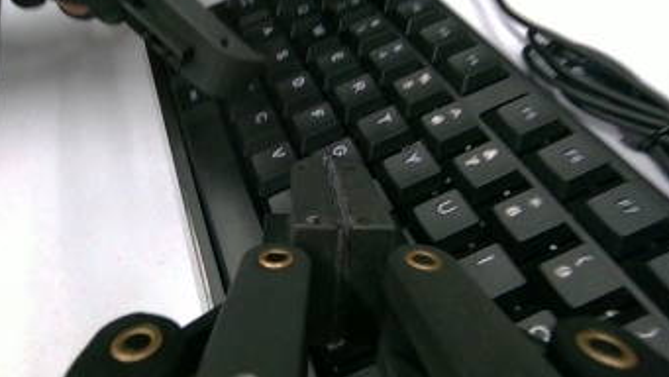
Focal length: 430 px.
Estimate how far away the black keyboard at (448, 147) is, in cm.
14.5
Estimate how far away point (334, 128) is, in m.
0.151
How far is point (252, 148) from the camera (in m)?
0.154
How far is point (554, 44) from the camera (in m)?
0.168
